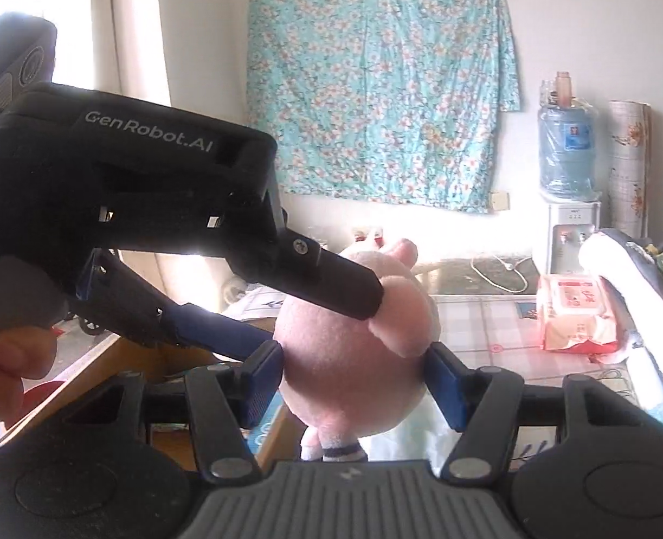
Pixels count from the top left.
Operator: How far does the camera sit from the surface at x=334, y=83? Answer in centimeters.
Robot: 175
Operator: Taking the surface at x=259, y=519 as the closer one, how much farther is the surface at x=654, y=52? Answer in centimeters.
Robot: 114
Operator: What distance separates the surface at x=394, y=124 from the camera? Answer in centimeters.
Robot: 175
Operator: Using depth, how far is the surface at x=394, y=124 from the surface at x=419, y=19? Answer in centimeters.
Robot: 51
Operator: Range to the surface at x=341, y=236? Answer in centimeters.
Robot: 203
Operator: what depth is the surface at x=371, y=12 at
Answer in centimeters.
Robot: 157
